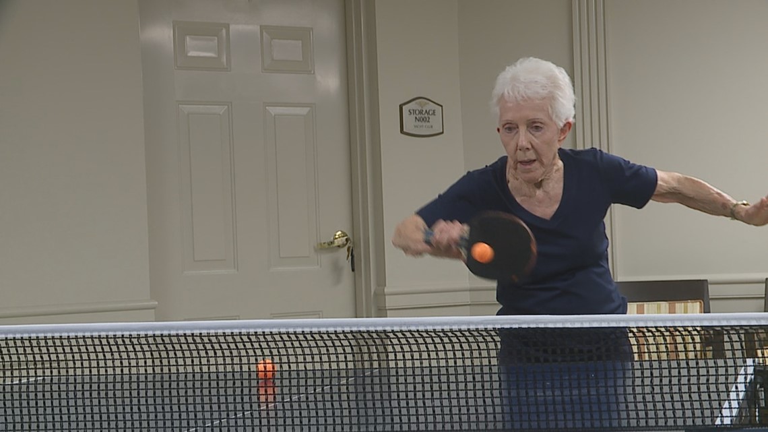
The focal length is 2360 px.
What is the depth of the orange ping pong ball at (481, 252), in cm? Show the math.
Edges: (470, 253), (494, 253)
Actual size ≈ 6.6 cm
Apparent size = 494 − 470 = 24 px
Distance = focal length × actual size / apparent size = 2360 × 6.6 / 24 = 649.0 cm
